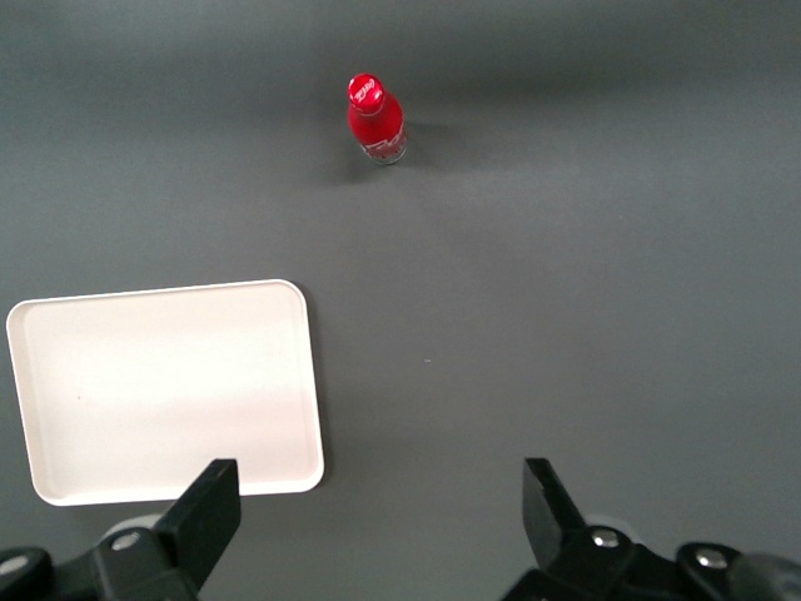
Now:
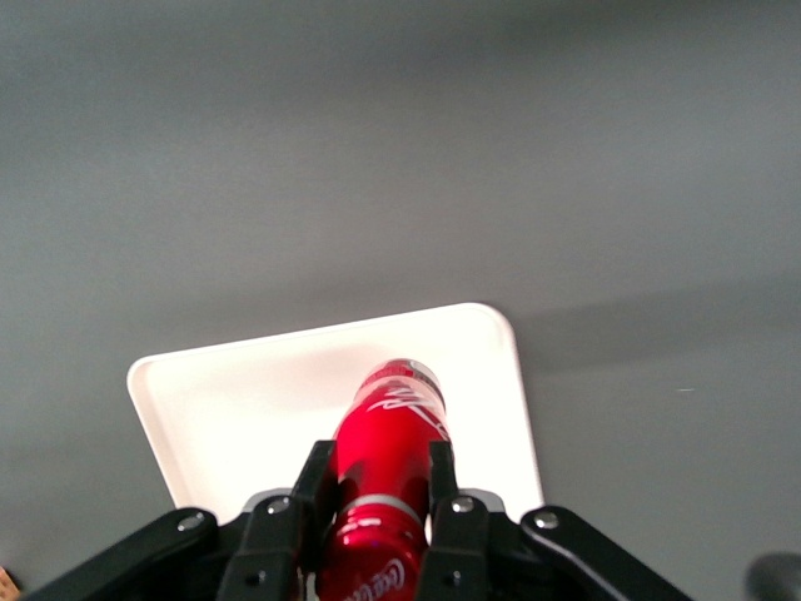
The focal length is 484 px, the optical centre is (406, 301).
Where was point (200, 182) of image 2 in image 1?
[98, 177]
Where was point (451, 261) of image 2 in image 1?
[268, 254]
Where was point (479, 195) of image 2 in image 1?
[291, 211]
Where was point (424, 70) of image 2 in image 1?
[262, 126]
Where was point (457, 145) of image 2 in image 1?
[279, 176]
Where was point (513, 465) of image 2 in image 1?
[302, 416]
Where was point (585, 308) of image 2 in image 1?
[357, 297]
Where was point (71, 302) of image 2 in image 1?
out of view
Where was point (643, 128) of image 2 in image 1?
[396, 181]
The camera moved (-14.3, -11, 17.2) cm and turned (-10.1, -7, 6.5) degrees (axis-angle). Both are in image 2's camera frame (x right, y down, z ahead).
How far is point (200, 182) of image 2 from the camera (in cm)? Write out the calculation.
Match in image 1: (98, 177)
Lens distortion: small
Corrected for the turn = (98, 177) rotated by (10.1, 7, -6.5) degrees = (145, 126)
Shift in y = 126 - 182 = -56 px
Pixels from centre = 126 - 301 = -175 px
Depth = (focal length · move down - pixels from centre · move ahead) / shift = (484 · (-11) - (-175) · 17.2) / (-56) = (-5324 - (-3010)) / (-56) = -2314 / (-56) = 41.3 cm
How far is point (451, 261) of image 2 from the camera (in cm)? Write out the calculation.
Match in image 1: (268, 254)
Lens distortion: small
Corrected for the turn = (268, 254) rotated by (10.1, 7, -6.5) degrees = (318, 181)
Shift in x = 318 - 451 = -133 px
Pixels from centre = 318 - 406 = -88 px
Depth = (focal length · move right - pixels from centre · move ahead) / shift = (484 · (-14.3) - (-88) · 17.2) / (-133) = (-6921.2 - (-1513.6)) / (-133) = -5407.6 / (-133) = 40.7 cm
